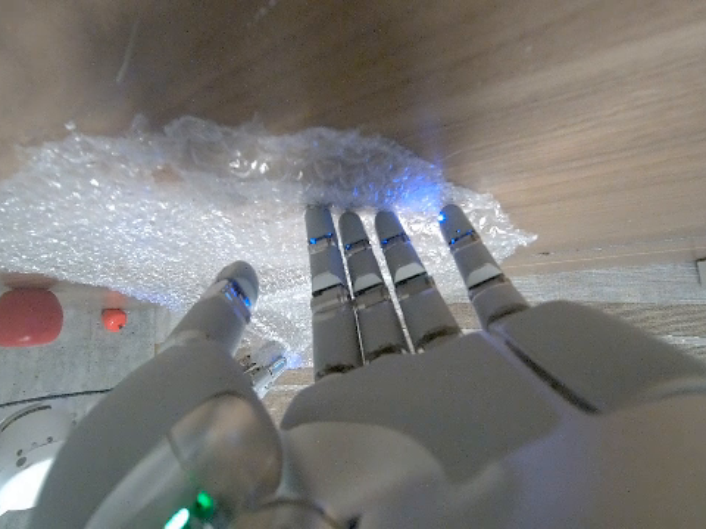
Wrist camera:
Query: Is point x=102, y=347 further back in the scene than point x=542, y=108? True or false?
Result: True
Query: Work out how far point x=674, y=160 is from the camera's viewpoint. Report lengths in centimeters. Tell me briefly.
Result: About 13.4cm from the camera.
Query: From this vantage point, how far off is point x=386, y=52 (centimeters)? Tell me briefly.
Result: 7.1cm from the camera.
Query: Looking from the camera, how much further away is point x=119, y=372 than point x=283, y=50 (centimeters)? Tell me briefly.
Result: Estimated 82.9cm.
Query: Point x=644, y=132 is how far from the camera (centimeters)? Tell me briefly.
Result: I'd estimate 11.3cm.
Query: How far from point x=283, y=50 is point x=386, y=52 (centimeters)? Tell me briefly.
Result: I'd say 2.1cm.
